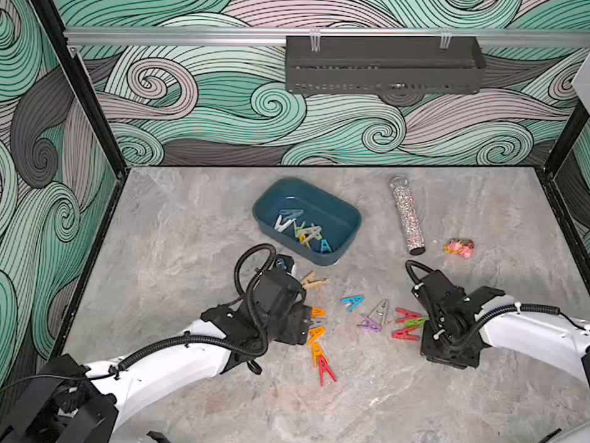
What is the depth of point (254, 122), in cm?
117.0
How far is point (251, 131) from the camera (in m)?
1.192
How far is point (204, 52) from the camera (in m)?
1.022
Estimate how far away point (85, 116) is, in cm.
110.4
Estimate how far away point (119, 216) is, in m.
1.136
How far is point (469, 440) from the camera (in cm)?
80.3
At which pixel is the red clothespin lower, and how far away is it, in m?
(324, 366), 0.878 m
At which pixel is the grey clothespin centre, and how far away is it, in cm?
(380, 315), 95.0 cm
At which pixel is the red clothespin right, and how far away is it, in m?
(404, 315), 0.952 m
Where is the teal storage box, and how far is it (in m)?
(310, 222), 1.111 m
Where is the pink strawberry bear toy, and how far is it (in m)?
(458, 246), 1.036 m
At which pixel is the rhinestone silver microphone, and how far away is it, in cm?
(415, 239), 104.4 cm
